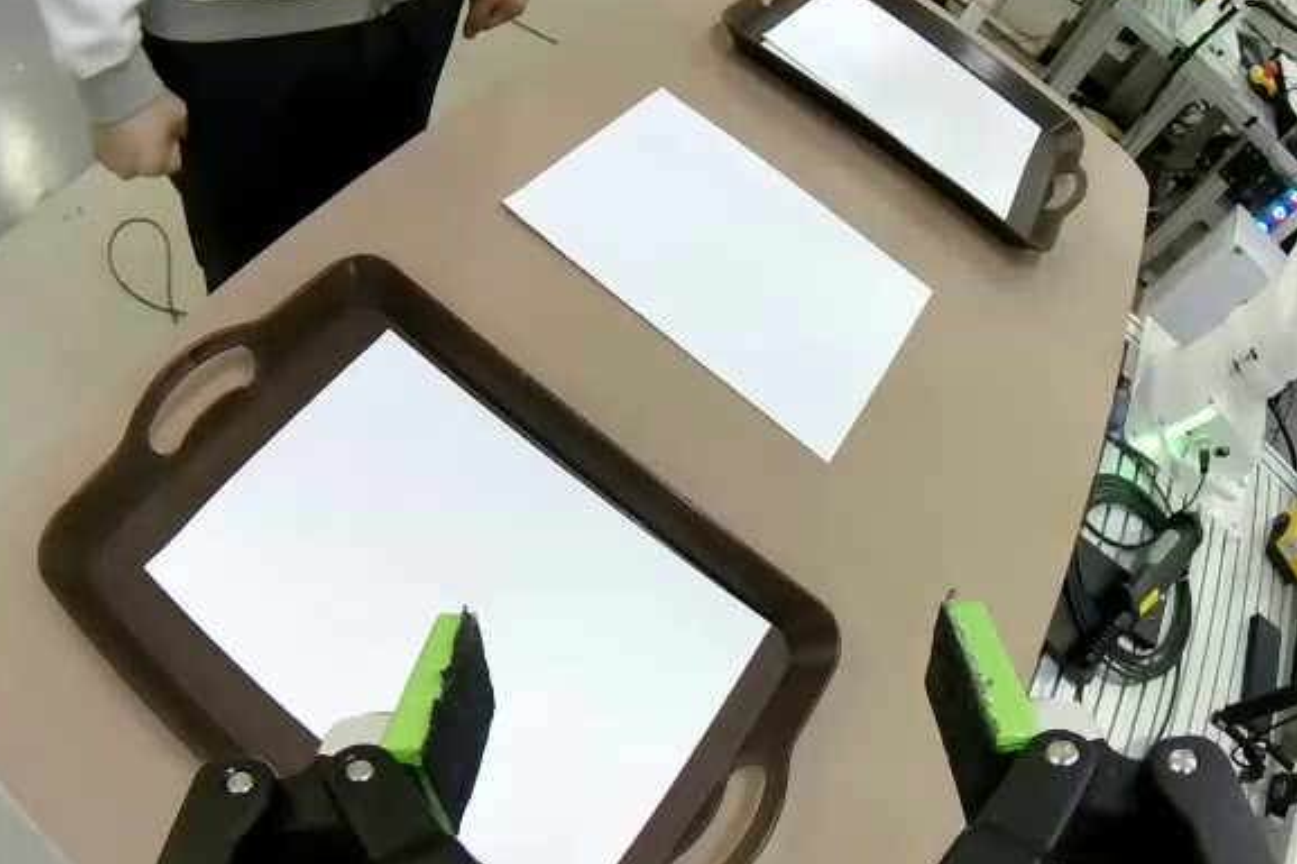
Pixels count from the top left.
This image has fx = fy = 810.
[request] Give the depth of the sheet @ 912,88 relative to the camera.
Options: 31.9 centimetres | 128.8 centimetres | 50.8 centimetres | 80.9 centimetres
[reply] 80.9 centimetres
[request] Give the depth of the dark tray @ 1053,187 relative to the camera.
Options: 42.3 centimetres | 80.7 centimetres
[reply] 80.7 centimetres
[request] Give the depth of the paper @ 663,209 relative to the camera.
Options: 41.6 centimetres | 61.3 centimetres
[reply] 61.3 centimetres
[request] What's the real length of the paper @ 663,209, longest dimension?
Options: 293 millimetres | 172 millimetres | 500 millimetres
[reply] 293 millimetres
